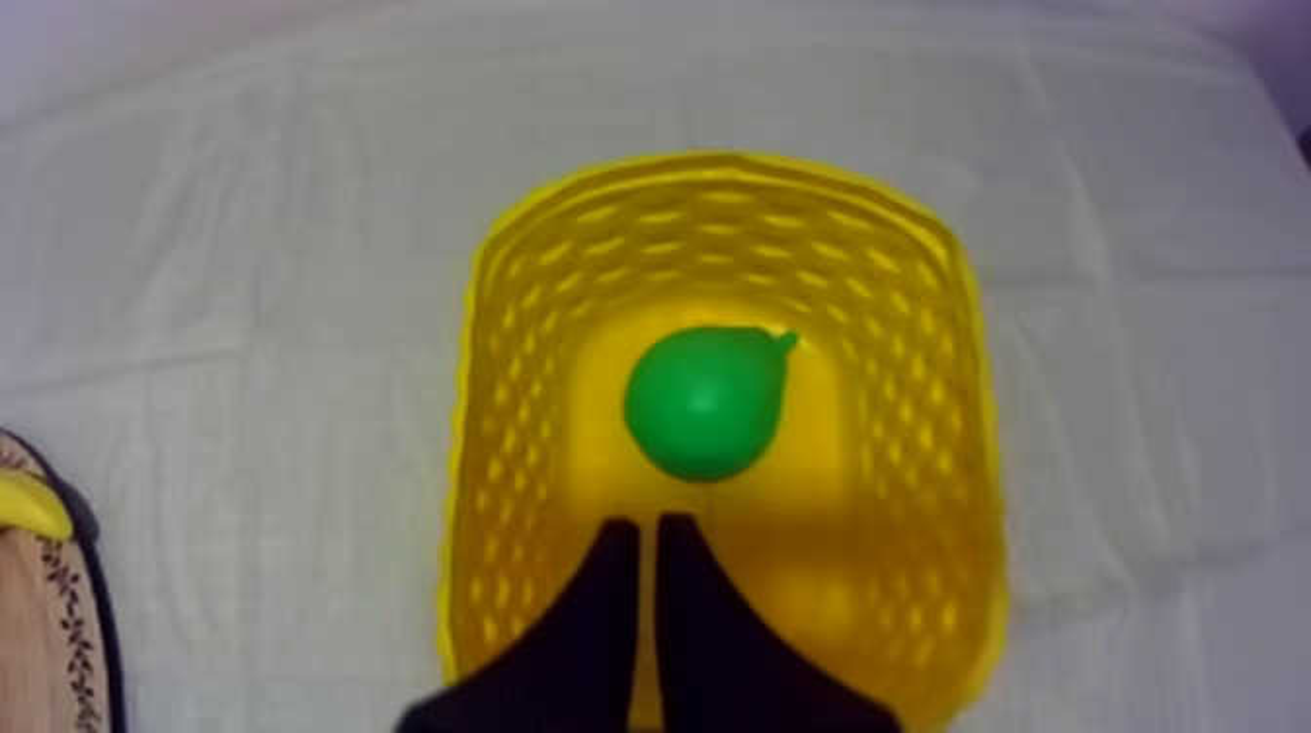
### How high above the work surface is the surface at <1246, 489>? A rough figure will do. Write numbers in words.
zero inches

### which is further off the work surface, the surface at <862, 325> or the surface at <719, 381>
the surface at <719, 381>

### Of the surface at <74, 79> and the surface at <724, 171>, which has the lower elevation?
the surface at <74, 79>

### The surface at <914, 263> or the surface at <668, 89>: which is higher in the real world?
the surface at <914, 263>

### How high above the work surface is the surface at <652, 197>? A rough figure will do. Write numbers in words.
three inches

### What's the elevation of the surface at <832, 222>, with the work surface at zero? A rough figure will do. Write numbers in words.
three inches

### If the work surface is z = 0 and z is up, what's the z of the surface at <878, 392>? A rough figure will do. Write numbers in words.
one inch

